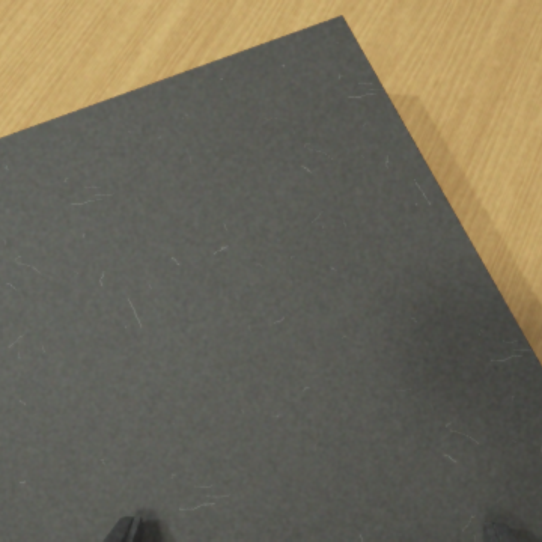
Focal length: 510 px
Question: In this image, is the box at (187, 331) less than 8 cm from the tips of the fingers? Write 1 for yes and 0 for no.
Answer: 1

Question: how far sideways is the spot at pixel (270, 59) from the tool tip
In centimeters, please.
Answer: 1.5 cm to the left

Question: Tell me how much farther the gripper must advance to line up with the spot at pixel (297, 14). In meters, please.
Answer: 0.164 m

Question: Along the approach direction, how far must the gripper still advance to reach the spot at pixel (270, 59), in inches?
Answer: 3.7 in

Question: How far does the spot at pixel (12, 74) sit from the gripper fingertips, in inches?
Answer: 8.4 in

